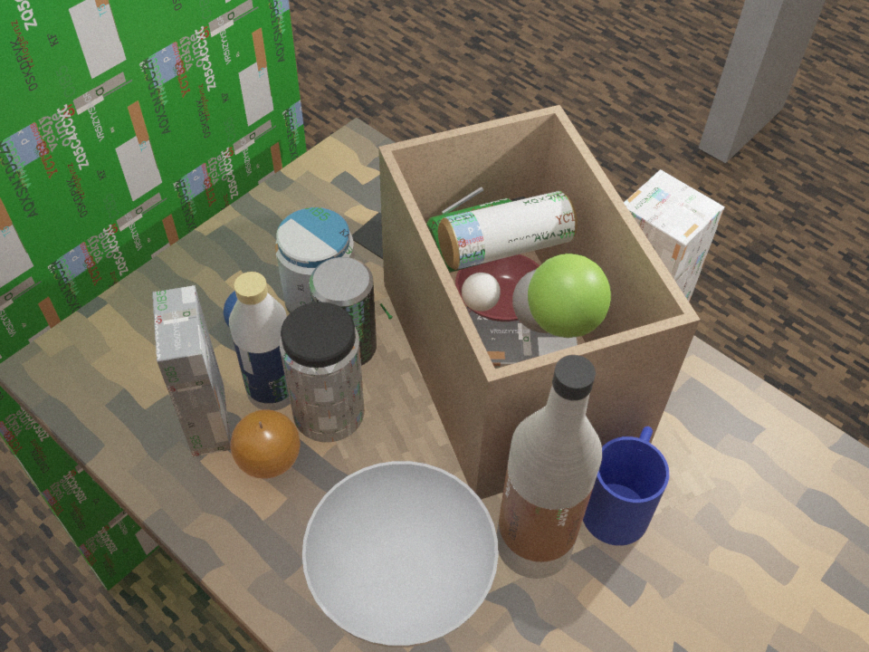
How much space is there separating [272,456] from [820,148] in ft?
6.843

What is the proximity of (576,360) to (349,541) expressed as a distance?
13.45 inches

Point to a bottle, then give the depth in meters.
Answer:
[259, 341], 0.932 meters

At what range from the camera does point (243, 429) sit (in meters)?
0.949

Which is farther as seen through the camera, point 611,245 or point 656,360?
point 611,245

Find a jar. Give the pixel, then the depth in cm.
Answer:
(323,370), 90.3 cm

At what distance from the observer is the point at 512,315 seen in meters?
1.017

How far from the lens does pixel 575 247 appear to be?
1045 mm

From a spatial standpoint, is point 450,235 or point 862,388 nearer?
point 450,235

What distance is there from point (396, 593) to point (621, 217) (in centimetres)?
41.7

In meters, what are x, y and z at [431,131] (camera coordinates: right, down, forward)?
(-0.008, -0.520, 2.563)

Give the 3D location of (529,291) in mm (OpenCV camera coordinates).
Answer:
(88, -32, 890)

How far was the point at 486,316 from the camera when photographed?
3.236 ft

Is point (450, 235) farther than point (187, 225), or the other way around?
point (187, 225)

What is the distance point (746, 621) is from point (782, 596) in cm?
4.7

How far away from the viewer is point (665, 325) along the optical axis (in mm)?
835

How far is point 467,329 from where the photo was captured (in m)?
0.829

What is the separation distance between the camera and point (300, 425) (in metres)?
0.996

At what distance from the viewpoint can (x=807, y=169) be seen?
8.201ft
